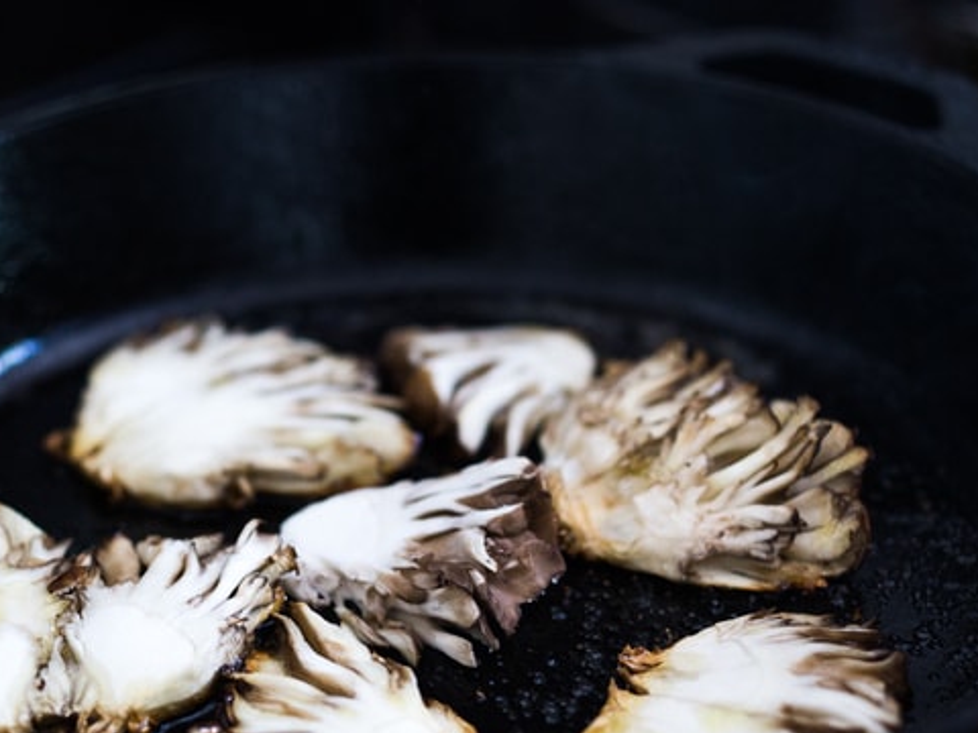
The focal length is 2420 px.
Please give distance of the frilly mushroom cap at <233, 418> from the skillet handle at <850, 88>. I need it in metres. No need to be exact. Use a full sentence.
The distance of the frilly mushroom cap at <233, 418> from the skillet handle at <850, 88> is about 0.19 meters.
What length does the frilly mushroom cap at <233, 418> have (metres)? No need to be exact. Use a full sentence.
A ruler laid along the frilly mushroom cap at <233, 418> would read about 0.08 meters.
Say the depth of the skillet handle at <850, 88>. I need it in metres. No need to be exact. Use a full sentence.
In this image, the depth of the skillet handle at <850, 88> is roughly 0.61 meters.
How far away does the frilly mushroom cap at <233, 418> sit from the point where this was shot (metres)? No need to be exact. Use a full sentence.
The frilly mushroom cap at <233, 418> lies at roughly 0.56 meters from the camera.
